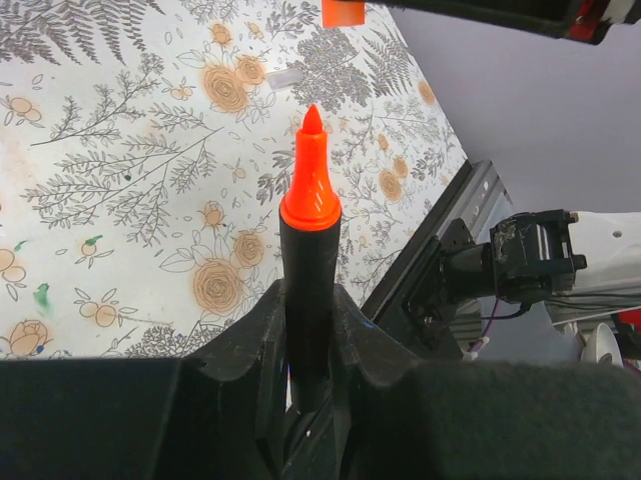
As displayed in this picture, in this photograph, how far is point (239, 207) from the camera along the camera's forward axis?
0.315 metres

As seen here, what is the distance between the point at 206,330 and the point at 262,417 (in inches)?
8.80

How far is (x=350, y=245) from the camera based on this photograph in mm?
391

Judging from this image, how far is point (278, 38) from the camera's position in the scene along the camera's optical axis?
398mm

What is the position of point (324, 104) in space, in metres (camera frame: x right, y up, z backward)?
(0.012, 0.149, -0.419)

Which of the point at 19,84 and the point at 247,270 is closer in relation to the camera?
the point at 19,84

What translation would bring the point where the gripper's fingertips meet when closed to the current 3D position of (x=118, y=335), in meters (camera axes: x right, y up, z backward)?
(-0.115, -0.037, -0.085)

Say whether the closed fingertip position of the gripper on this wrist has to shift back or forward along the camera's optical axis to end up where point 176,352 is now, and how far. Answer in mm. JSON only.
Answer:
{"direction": "forward", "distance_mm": 106}

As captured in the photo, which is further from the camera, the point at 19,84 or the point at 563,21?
the point at 19,84

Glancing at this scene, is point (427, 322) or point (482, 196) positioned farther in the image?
point (482, 196)

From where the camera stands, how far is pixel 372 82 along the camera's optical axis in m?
0.494

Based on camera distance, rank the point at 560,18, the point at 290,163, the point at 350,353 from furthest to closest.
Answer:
the point at 290,163 → the point at 560,18 → the point at 350,353

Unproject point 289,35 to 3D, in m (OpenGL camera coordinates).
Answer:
(-0.024, 0.219, -0.410)

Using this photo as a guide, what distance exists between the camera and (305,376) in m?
0.129

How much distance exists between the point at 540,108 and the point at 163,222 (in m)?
0.577

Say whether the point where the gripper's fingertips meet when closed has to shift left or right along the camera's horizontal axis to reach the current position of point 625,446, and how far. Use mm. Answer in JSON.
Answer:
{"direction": "right", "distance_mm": 25}

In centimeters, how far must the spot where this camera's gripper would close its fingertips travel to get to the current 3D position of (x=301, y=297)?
3.9

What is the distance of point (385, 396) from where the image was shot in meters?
0.042

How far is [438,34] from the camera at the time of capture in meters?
0.600

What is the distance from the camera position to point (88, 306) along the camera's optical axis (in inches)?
8.97

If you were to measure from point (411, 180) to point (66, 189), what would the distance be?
382mm

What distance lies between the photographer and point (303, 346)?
0.121 meters

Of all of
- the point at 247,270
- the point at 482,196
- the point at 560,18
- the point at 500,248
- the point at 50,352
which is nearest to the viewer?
the point at 560,18

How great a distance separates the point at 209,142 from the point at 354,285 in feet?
0.606

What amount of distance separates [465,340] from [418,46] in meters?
0.456

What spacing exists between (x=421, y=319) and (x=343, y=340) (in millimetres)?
363

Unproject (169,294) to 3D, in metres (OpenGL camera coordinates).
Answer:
(-0.095, -0.034, -0.261)
